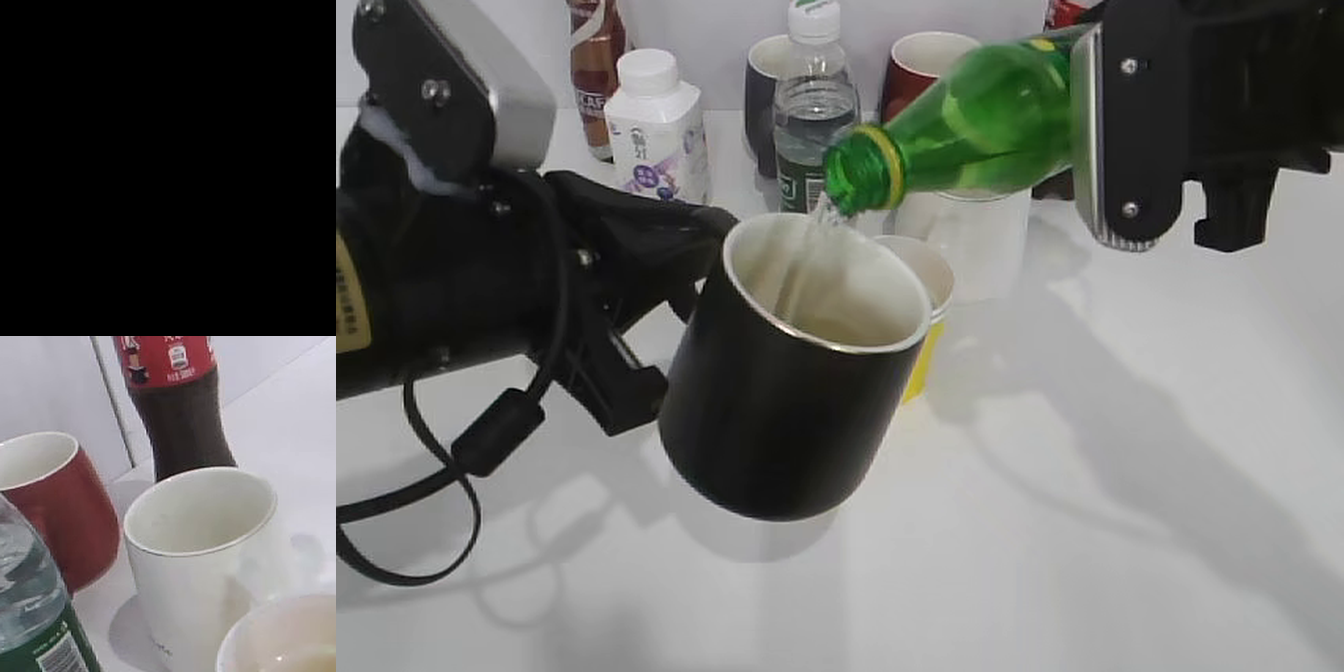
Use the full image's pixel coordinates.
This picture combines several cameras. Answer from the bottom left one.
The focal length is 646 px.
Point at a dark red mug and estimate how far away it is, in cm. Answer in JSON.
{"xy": [45, 501], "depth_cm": 41.5}
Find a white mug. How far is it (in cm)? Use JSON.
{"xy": [203, 573], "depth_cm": 31.3}
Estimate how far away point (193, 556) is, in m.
0.308
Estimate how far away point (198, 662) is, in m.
0.348
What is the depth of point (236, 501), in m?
0.371
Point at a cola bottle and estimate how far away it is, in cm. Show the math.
Position in the image: (177, 382)
Edge pixels: (129, 394), (216, 373)
Size in pixels = sqrt((216 - 129)**2 + (394 - 373)**2) = 89 px
Physical size ~ 5.8 cm
Distance = focal length * physical size / size in pixels = 646 * 5.8 / 89 = 42.1 cm
